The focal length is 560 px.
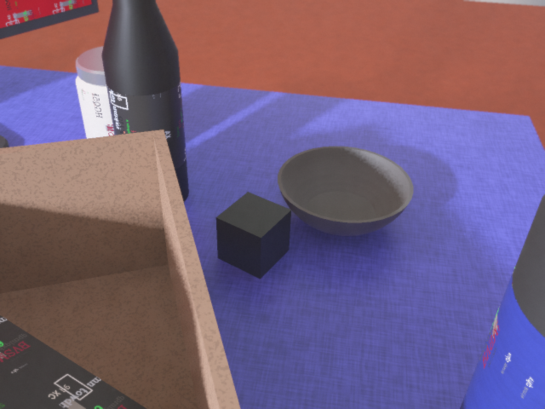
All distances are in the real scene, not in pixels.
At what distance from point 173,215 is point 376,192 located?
0.857 ft

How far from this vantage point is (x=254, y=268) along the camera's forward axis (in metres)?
0.437

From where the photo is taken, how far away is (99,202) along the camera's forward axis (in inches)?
15.50

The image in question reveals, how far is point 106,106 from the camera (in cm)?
51.5

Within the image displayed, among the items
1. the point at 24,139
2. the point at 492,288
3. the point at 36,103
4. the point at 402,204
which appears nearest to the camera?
the point at 492,288

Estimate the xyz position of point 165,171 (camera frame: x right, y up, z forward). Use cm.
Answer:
(-6.5, 2.0, 34.2)

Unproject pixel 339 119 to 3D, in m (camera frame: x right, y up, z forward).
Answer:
(0.079, 0.100, 0.656)

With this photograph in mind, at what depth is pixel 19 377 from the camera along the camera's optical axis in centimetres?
24.0

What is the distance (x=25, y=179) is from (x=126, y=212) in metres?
0.072

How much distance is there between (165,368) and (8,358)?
13.3 centimetres

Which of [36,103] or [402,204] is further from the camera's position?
[36,103]

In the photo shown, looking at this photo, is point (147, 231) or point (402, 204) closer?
point (147, 231)

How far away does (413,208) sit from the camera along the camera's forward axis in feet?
1.706

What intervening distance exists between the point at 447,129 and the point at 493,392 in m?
0.450

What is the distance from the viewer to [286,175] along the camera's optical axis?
1.657 ft

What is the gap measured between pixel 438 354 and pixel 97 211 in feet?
0.848

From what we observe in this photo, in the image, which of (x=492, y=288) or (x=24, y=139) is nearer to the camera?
(x=492, y=288)

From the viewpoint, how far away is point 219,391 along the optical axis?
218 mm

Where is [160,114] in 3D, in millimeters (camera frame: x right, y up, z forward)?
(-90, 72, 450)

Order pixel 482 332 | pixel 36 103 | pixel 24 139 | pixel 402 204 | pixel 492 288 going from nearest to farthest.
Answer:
pixel 482 332 → pixel 492 288 → pixel 402 204 → pixel 24 139 → pixel 36 103

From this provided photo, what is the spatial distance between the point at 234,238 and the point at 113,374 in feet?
0.433

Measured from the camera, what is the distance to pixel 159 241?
429 mm

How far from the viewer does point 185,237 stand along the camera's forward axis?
0.960ft
